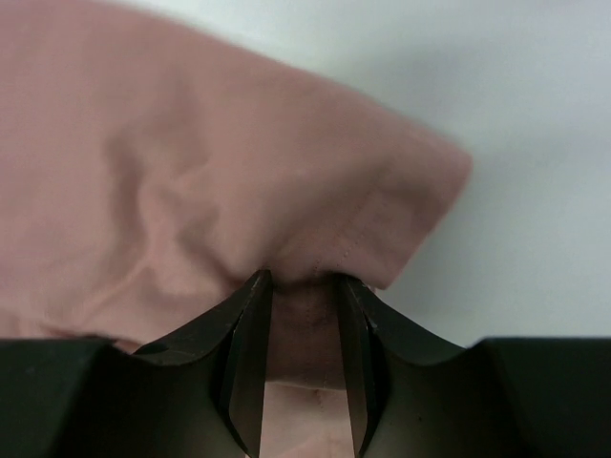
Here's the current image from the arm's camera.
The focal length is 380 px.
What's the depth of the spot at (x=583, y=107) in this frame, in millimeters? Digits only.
131
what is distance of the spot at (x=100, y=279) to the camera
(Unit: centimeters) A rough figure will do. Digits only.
15
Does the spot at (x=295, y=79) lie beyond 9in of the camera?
no
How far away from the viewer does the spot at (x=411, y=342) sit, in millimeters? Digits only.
76
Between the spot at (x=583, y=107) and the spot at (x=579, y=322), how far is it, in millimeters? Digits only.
87
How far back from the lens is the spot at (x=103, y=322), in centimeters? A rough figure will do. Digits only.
15
